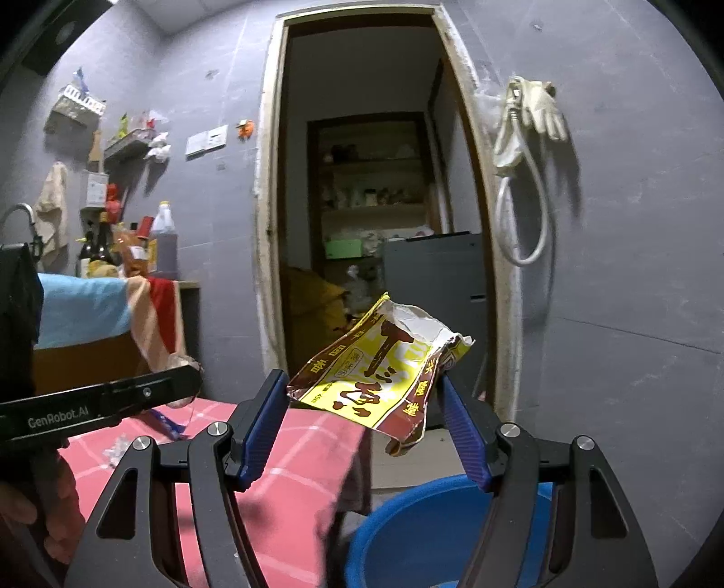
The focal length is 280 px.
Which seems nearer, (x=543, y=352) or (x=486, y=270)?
(x=543, y=352)

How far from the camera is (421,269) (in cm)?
109.0

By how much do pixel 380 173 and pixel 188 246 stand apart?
5.290 feet

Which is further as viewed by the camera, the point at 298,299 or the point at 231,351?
the point at 298,299

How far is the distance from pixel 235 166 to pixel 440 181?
150.8 centimetres

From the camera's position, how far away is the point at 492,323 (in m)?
0.81

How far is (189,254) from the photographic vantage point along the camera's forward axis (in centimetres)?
76.9

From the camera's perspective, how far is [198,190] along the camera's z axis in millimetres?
757

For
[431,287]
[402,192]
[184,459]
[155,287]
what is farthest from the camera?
[402,192]

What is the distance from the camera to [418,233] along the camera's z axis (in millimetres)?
1964

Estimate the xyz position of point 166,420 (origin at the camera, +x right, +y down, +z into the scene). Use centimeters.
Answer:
(-26.2, 16.2, 28.6)

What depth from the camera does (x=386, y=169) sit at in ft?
6.43

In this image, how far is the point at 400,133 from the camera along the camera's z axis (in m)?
1.92

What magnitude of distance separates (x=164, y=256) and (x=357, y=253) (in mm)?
1362

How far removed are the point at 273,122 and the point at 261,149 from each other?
0.384ft

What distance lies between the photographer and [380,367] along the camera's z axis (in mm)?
103

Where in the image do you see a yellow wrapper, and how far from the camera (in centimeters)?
(375,376), 10.1 centimeters

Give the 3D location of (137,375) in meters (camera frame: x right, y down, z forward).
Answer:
(-0.507, 0.169, 0.471)
